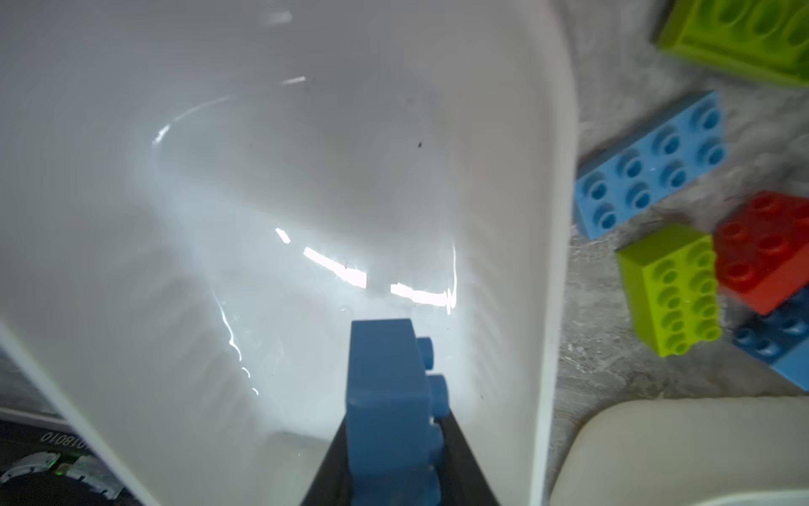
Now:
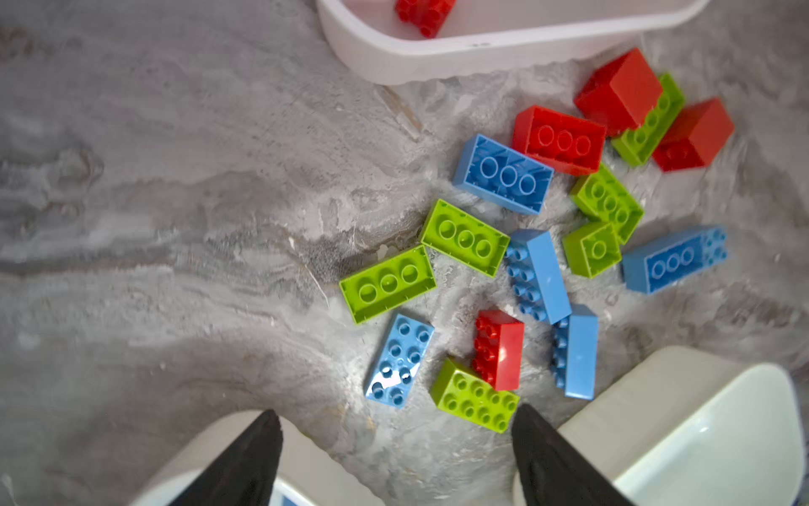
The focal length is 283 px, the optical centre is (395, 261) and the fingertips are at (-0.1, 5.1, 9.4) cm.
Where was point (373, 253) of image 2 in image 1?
out of view
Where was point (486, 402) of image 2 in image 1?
[688, 308]
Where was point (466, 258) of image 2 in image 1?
out of view
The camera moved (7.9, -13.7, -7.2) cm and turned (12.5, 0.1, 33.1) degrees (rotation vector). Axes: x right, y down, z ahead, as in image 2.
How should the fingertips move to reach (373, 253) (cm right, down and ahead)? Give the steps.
Match in image 1: out of view, so can't triangulate
Depth ≈ 20.5 cm
Right of the camera = (x − centre x) × depth / focal length = (373 − 395) × 20.5 / 283 = -1.6 cm
Down from the camera = (y − centre y) × depth / focal length = (253 − 261) × 20.5 / 283 = -0.6 cm
From the fingertips = (right, down, depth) − fingertips = (-1.6, -0.6, 20.5) − (-0.1, 5.1, 9.4) = (-1.5, -5.7, 11.1) cm
Is that point where the fingertips would close? no
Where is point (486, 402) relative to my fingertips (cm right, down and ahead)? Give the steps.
Match in image 1: (688, 308)
Lens distortion: small
Corrected for the turn = (688, 308) rotated by (-12.5, -0.1, -33.1) degrees = (681, 199)
Shift in y = 199 − 402 = -203 px
Pixels from centre = 199 − 261 = -62 px
Depth = (focal length × move down − pixels from centre × move ahead) / shift = (283 × (-13.7) − (-62) × (-7.2)) / (-203) = (-3877.1 − 446.4) / (-203) = -4323.5 / (-203) = 21.3 cm
Right of the camera ≈ 6.9 cm
Down from the camera ≈ 9.9 cm
From the fingertips = (right, down, depth) − fingertips = (6.9, 9.9, 21.3) − (-0.1, 5.1, 9.4) = (7.0, 4.8, 11.9) cm
Is that point where the fingertips would close? no
